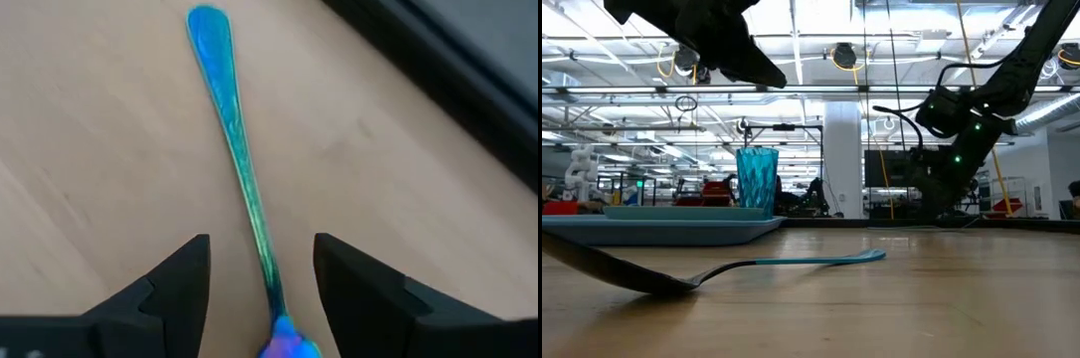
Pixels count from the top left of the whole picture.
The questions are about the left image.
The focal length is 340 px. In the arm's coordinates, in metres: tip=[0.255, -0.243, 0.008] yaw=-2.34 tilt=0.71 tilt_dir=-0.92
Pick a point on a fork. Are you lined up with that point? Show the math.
Fork: at (243, 165)
Where the gripper would land if it went straight down: (257, 247)
Gap right in the image ~ -0.005 m
Gap up in the image ~ 0.028 m
Image right, in the arm's axes = (cos(yaw), sin(yaw)) = (cos(-2.34), sin(-2.34)) = (-0.696, -0.718)
Image up, in the arm's axes = (-sin(yaw), cos(yaw)) = (0.718, -0.696)
Move = gap right * image right + gap up * image up = -0.005 * (-0.696, -0.718) + 0.028 * (0.718, -0.696) = (0.024, -0.016) m
Target = tip + move = (0.255, -0.243) + (0.024, -0.016) = (0.279, -0.259) m
Length of the move = sqrt(0.024**2 + (-0.016)**2) = 0.029 m
Lined up (within 0.02 m)? 0.029 >= 0.02, so no
